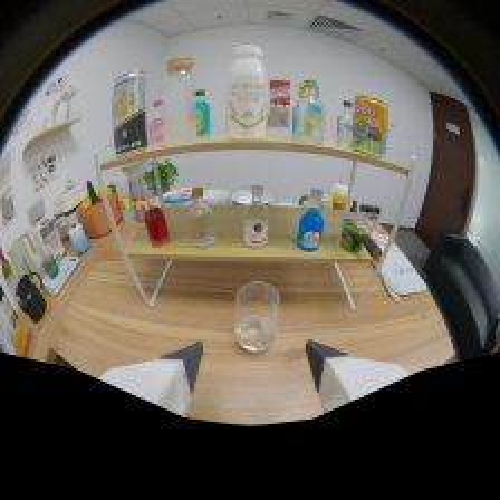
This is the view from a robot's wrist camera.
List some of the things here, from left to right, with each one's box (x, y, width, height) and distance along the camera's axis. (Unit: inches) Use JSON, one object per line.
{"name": "white bottle", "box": [114, 172, 22, 51], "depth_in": 25.2}
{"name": "red liquid bottle", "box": [145, 203, 25, 43], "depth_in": 11.5}
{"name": "pink bottle", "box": [150, 100, 13, 45], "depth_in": 11.0}
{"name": "glass jar", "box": [163, 56, 33, 89], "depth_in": 7.3}
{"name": "clear glass bottle", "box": [190, 188, 27, 60], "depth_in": 11.5}
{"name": "clear glass bottle", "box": [196, 89, 14, 47], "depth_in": 10.6}
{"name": "clear drinking glass", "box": [234, 281, 45, 72], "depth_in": 12.6}
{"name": "clear glass bottle", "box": [243, 185, 25, 63], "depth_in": 11.2}
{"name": "clear glass bottle", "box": [295, 80, 31, 65], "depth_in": 7.5}
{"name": "blue liquid bottle", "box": [297, 190, 27, 62], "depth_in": 11.2}
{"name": "clear glass bottle", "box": [337, 100, 16, 47], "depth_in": 10.4}
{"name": "orange beverage can", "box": [353, 96, 35, 60], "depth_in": 7.3}

